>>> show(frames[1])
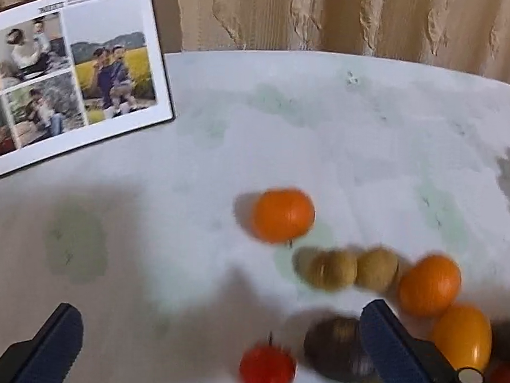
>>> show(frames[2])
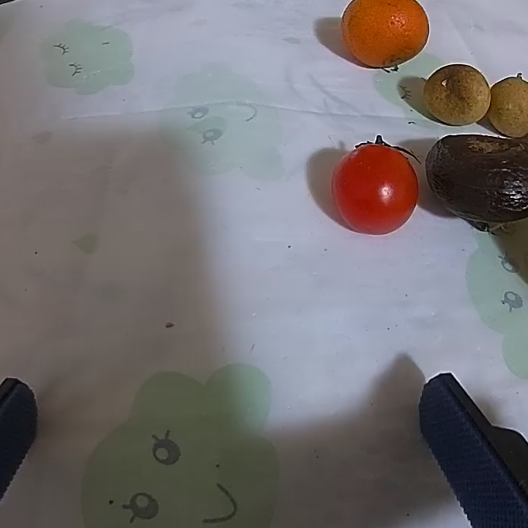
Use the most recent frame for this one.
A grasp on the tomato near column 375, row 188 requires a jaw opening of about 27 mm.
